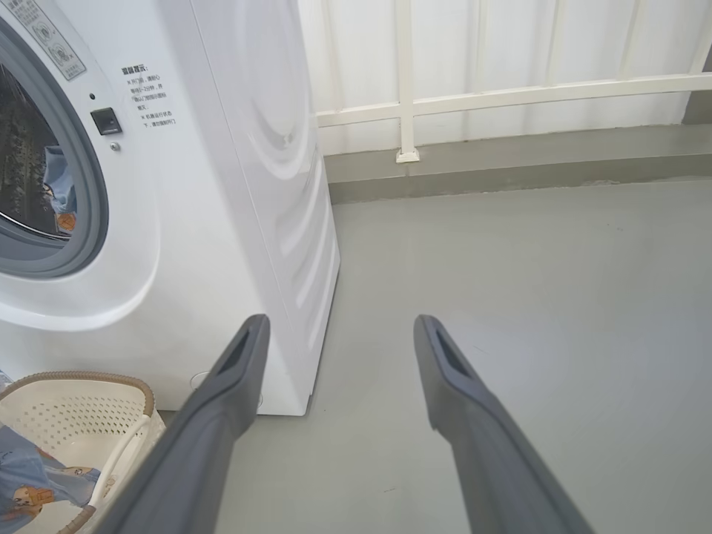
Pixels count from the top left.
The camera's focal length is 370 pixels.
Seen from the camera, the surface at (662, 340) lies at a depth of 56 cm.
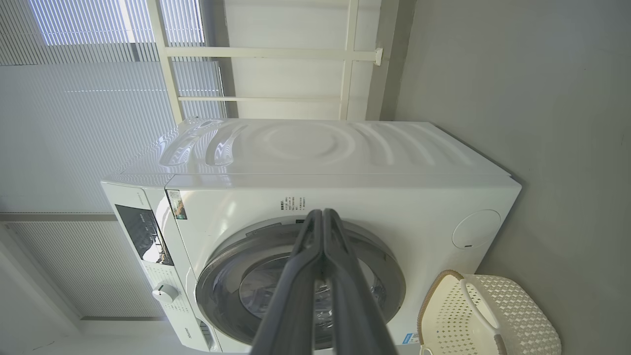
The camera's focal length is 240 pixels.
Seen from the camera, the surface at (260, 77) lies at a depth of 104 cm.
